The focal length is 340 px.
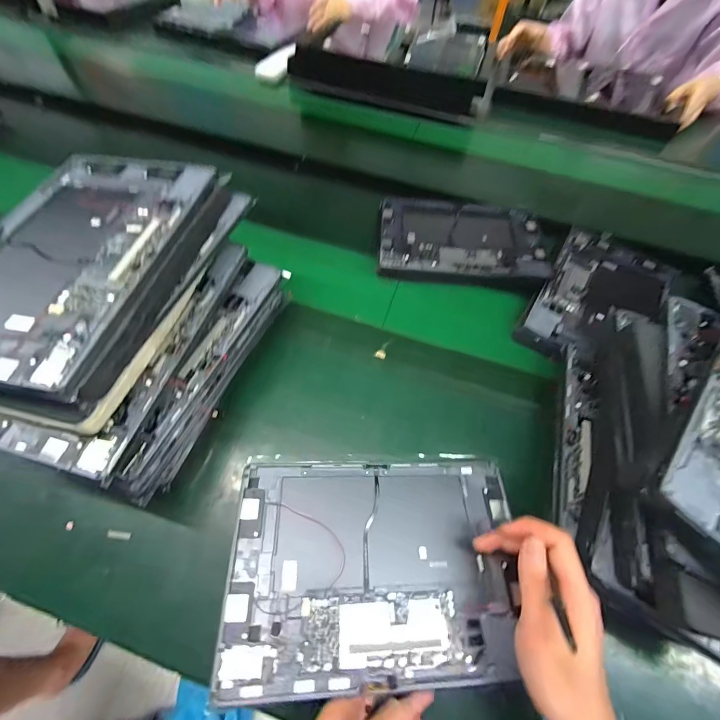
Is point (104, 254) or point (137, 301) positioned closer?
point (137, 301)

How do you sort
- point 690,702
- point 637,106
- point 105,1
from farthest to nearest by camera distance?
point 105,1, point 637,106, point 690,702

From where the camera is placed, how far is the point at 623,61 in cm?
95.8

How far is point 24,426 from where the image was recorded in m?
0.280

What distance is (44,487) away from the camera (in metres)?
0.357

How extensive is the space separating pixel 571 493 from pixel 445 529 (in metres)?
0.126

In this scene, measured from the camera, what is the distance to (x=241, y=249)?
0.366 metres

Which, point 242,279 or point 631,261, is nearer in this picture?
point 242,279

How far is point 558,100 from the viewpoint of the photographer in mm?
821

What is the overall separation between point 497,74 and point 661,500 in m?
1.025

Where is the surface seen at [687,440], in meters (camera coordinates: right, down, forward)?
(0.226, 0.056, 0.235)

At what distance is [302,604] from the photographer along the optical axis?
0.272 meters

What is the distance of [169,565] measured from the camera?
32.7cm

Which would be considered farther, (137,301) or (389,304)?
(389,304)

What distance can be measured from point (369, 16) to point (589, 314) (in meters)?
1.115

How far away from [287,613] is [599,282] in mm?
566

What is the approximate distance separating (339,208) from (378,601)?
52.8 centimetres

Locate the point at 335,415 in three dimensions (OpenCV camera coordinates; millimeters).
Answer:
(-29, 66, 405)

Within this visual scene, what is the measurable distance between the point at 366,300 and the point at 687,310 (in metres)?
0.350

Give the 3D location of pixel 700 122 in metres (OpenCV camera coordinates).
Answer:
(0.869, -0.606, 0.871)

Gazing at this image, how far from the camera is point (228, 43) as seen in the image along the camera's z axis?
0.947m

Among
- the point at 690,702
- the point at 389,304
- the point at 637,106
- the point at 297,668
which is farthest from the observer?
the point at 637,106

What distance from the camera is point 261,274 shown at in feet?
1.288
